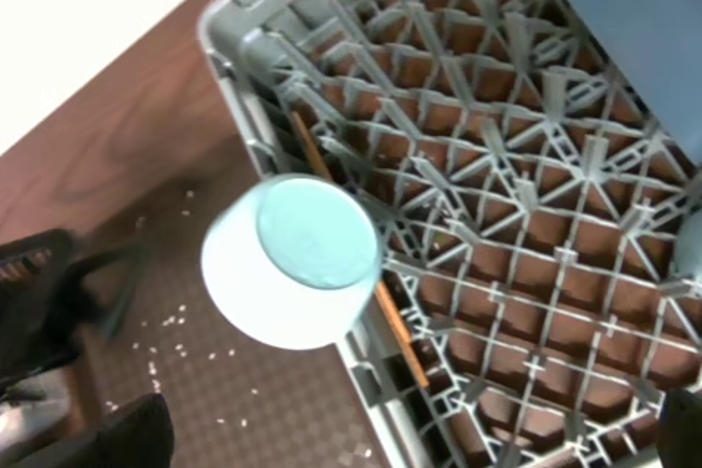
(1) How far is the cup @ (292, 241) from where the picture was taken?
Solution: 0.292 m
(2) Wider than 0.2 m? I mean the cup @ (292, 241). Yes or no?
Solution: no
